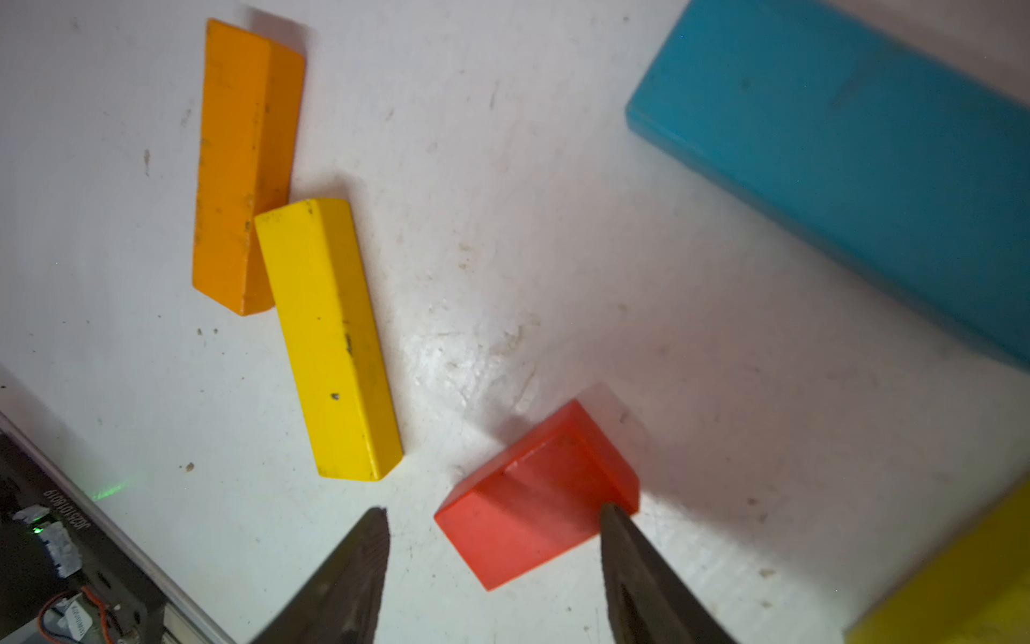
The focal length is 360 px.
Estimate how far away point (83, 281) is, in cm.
19.3
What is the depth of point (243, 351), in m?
0.158
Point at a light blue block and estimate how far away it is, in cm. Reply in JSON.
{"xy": [870, 148], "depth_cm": 6.7}
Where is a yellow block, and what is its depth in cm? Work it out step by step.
Pixel: (306, 233)
Opposite edges: (299, 203), (368, 480)
Size in the image = sqrt((368 - 299)^2 + (480 - 203)^2) = 285 px
True size ≈ 8.9 cm
Distance from the camera = focal length * true size / size in the image = 360 * 8.9 / 285 = 11.2 cm
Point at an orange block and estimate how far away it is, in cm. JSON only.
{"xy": [252, 70], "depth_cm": 11.0}
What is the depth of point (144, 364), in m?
0.187
